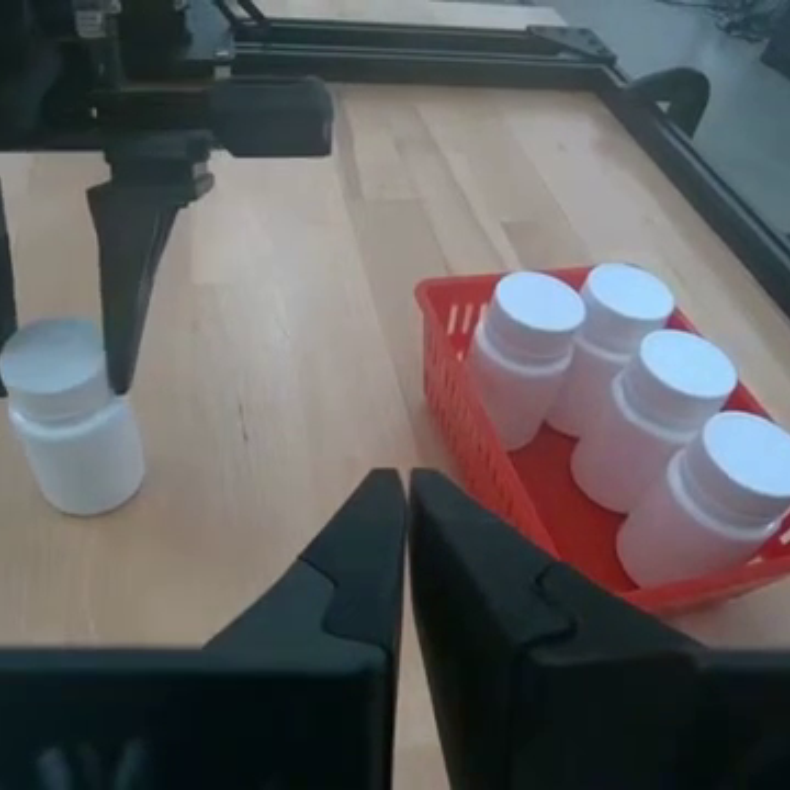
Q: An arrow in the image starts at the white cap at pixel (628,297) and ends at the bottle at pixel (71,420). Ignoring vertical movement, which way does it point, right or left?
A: Left.
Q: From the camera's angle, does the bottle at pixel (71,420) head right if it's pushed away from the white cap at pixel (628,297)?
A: No.
